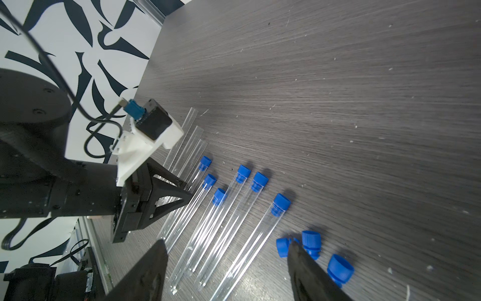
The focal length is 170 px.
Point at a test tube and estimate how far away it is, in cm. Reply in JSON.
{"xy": [259, 181], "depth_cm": 20.0}
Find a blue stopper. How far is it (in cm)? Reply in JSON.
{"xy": [339, 268], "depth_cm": 13.3}
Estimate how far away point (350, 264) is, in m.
0.138
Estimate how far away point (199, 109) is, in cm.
34.5
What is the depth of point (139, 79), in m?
0.664
